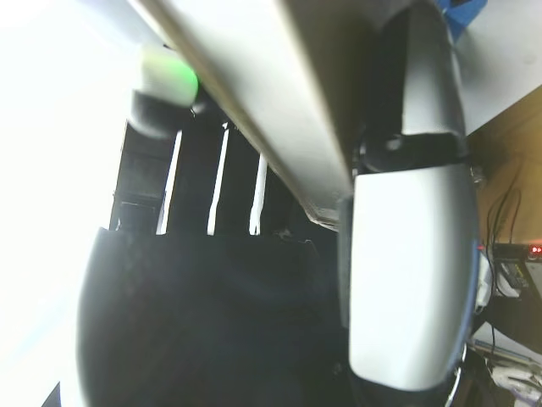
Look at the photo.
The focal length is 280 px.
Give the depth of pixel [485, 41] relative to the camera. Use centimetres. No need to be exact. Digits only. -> 38
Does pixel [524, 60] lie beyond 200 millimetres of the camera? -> yes
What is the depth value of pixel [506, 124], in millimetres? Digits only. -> 900
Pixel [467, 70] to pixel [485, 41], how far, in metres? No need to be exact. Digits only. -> 0.05
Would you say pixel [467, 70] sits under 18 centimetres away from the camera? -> no
